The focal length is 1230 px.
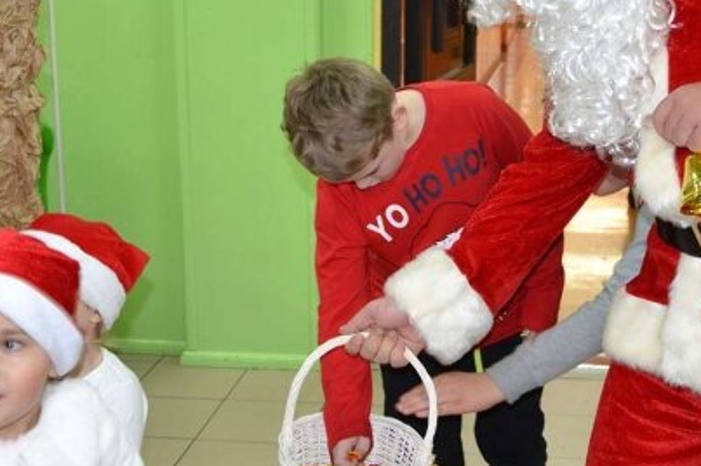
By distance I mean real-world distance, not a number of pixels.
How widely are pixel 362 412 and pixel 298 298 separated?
2.03m

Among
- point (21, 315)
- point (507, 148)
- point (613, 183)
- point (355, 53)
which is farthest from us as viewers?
point (355, 53)

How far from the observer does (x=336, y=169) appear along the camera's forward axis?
2222 millimetres

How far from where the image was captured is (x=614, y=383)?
181 cm

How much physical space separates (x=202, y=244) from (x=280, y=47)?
0.75 metres

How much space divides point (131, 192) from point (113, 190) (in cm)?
6

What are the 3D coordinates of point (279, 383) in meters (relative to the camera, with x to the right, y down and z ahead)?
(-0.24, 0.51, 4.21)

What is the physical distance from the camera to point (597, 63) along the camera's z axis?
1.69 meters

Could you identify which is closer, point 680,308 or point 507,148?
point 680,308

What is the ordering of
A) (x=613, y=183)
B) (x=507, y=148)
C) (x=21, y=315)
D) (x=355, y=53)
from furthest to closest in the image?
1. (x=355, y=53)
2. (x=507, y=148)
3. (x=613, y=183)
4. (x=21, y=315)

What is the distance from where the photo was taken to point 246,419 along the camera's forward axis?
3.92 m

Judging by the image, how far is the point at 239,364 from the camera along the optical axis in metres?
4.37

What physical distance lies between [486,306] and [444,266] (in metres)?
0.10

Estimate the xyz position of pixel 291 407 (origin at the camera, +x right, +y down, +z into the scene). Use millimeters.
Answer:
(-99, 295, 2101)

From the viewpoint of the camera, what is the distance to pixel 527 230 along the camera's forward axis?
6.57 ft

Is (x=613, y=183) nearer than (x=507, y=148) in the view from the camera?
Yes

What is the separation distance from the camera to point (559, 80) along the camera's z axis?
178 cm

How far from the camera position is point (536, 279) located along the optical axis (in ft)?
8.21

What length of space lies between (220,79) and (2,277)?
8.66 ft

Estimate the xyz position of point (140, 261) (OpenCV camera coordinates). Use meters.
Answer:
(-0.34, 0.05, 2.04)

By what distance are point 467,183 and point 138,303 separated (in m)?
2.41

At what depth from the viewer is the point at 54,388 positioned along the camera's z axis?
5.53 ft

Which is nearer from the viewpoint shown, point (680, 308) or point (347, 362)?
point (680, 308)
